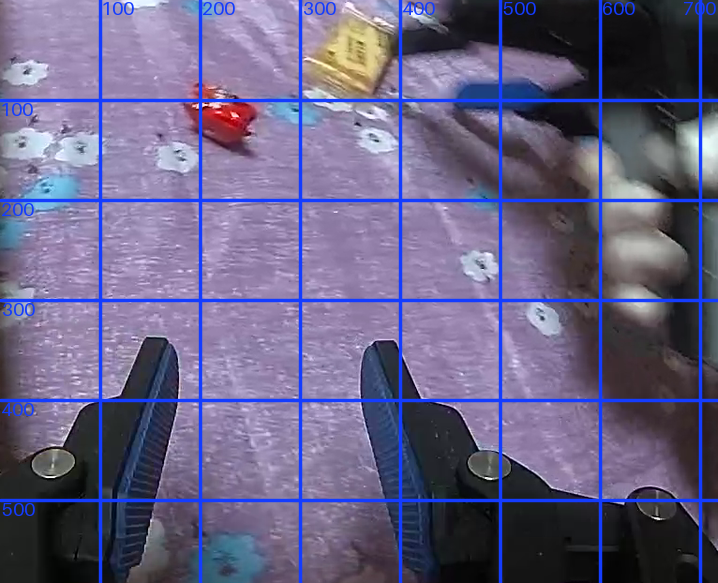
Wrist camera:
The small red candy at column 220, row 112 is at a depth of 23 cm.
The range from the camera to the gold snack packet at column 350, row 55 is 31 cm.
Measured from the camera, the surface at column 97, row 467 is 8 cm away.
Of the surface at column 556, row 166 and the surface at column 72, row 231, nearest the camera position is the surface at column 72, row 231.
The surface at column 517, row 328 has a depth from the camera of 25 cm.
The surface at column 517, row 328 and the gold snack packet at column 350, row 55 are 18 cm apart.
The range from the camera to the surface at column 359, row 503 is 17 cm.
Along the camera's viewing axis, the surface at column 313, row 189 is 25 cm out.
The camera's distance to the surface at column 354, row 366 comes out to 20 cm.
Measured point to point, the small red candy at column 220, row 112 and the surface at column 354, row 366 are 12 cm apart.
